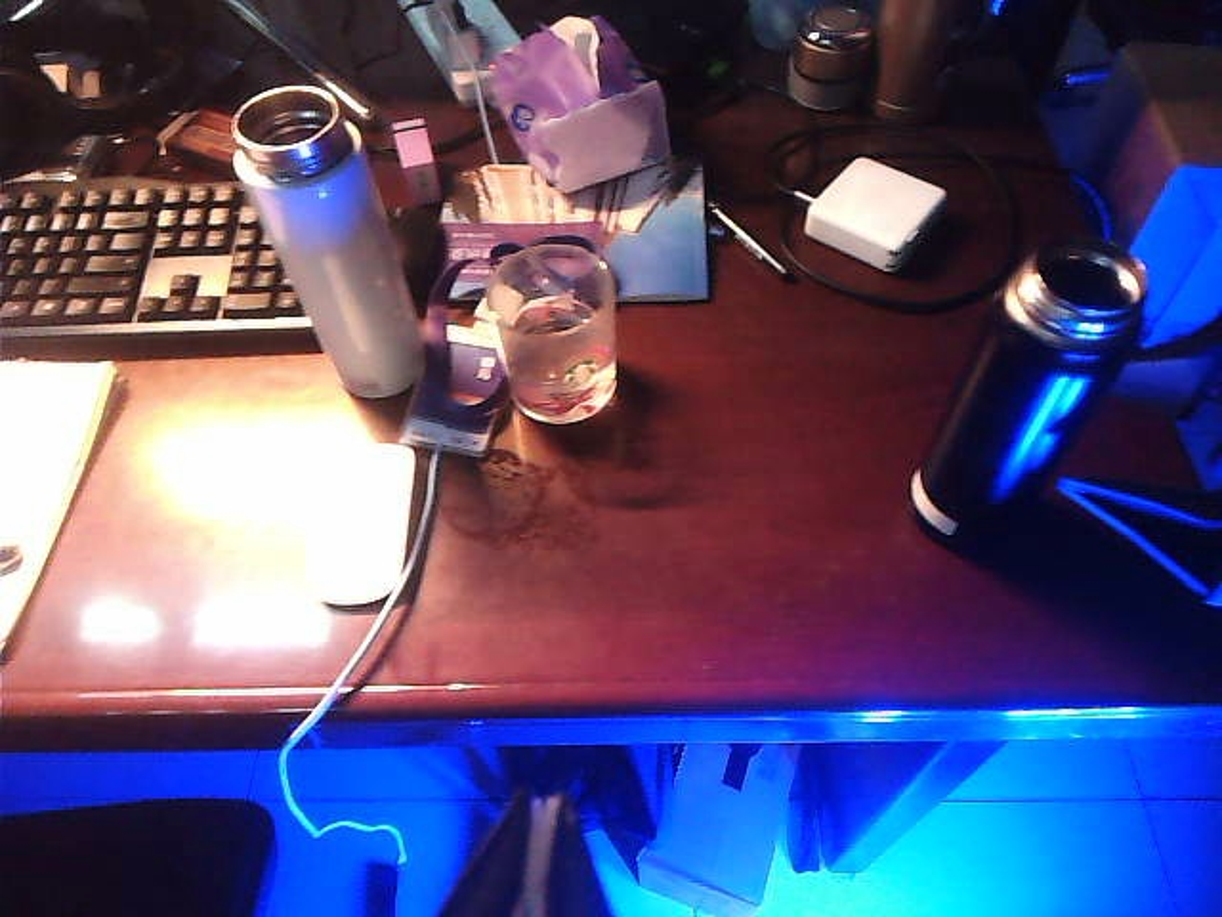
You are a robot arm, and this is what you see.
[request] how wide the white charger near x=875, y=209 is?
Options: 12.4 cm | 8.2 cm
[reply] 8.2 cm
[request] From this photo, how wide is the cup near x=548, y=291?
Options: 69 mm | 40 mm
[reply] 69 mm
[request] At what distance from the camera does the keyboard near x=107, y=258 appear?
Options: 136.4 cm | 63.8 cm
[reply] 63.8 cm
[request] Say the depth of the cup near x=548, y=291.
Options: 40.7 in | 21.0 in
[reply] 21.0 in
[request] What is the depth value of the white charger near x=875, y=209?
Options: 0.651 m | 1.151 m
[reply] 0.651 m
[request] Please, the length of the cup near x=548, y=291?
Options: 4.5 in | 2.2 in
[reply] 4.5 in
